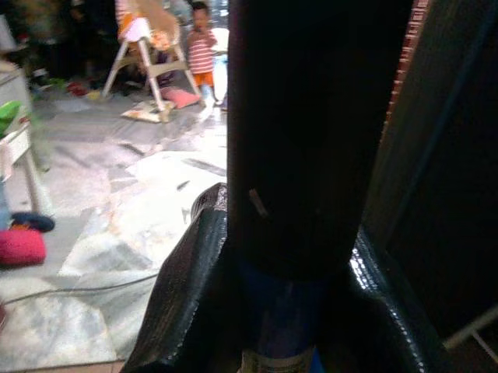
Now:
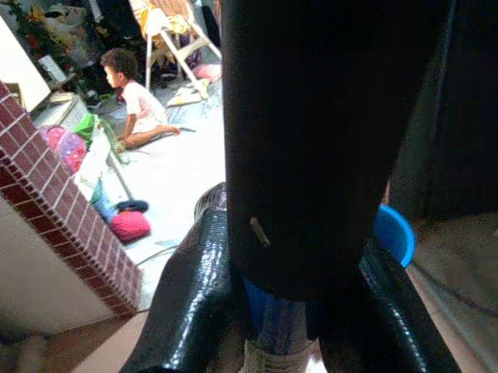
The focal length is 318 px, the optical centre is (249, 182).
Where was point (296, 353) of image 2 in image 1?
on the gripper
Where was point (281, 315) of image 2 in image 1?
on the gripper
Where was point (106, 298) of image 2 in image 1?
out of view
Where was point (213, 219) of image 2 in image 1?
on the gripper
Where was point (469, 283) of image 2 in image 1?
out of view
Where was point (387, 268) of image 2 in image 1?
on the gripper
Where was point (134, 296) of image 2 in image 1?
out of view
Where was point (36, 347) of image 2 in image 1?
out of view
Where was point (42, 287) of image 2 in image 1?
out of view
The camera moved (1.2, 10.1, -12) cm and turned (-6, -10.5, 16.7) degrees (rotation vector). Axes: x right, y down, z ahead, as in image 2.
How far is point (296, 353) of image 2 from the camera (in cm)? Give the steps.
In image 1: it moves with the camera, so can't triangulate
Depth ≈ 7.5 cm
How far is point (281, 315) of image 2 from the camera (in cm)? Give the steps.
In image 1: it moves with the camera, so can't triangulate
Depth ≈ 6.4 cm
